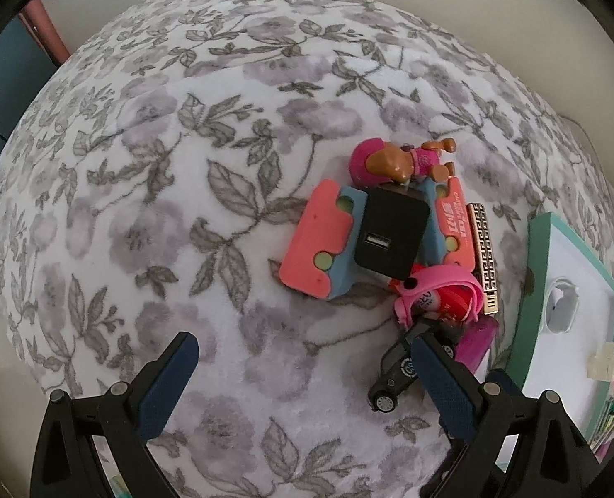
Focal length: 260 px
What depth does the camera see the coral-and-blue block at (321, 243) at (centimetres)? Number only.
14.7
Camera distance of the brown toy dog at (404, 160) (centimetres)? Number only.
14.5
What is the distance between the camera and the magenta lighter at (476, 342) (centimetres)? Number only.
12.1
